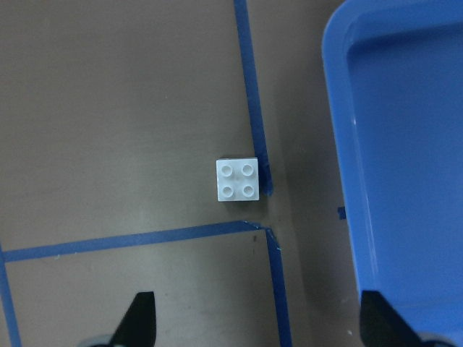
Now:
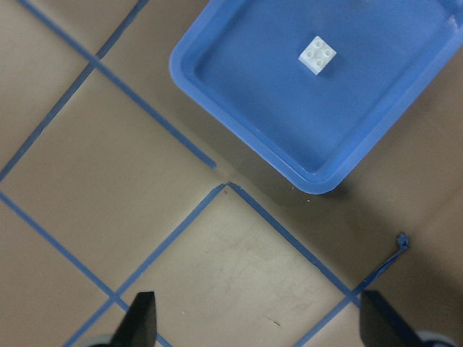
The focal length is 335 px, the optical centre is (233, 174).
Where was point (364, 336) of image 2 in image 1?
on the gripper
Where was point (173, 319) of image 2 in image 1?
out of view
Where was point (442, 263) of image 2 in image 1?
out of view
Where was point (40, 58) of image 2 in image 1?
out of view
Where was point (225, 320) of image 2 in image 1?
out of view
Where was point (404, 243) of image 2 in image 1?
out of view
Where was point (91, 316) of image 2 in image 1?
out of view
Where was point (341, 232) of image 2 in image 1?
out of view
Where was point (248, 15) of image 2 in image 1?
out of view
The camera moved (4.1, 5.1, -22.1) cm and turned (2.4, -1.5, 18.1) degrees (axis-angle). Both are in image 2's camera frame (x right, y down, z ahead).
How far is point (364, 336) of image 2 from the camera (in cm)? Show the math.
Match in image 1: it moves with the camera, so can't triangulate
Estimated depth: about 14.3 cm
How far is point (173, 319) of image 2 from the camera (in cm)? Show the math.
Match in image 1: out of view, so can't triangulate
Estimated depth: about 46.5 cm
